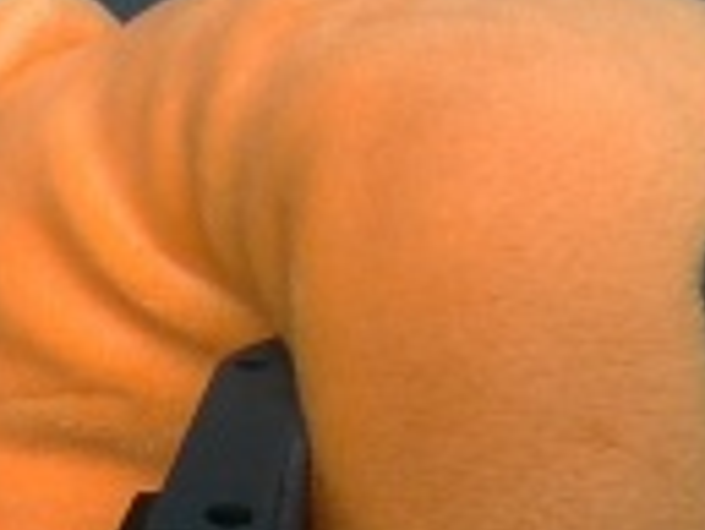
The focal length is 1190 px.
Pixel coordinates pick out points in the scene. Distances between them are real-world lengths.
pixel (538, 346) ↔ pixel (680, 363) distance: 1 cm
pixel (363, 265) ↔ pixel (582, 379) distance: 2 cm
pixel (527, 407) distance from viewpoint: 8 cm
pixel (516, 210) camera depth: 9 cm
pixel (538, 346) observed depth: 8 cm
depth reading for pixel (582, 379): 8 cm
